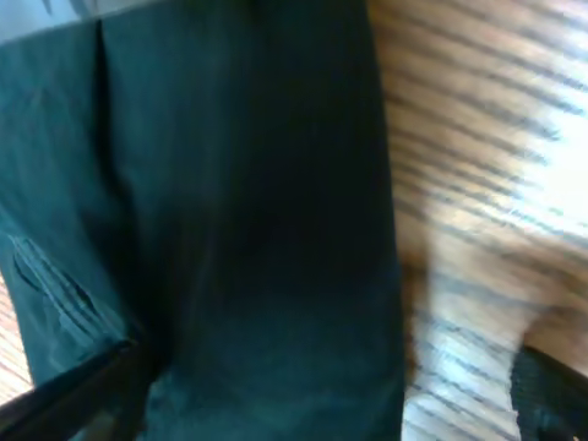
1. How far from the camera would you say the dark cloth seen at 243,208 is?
3.8 inches
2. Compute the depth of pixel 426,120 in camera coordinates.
3.4 inches
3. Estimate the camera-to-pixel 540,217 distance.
3.2 inches
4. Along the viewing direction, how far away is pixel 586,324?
3.3 inches
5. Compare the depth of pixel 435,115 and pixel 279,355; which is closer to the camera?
pixel 435,115
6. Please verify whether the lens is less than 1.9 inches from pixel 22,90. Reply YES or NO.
NO
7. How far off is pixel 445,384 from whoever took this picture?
4.0 inches
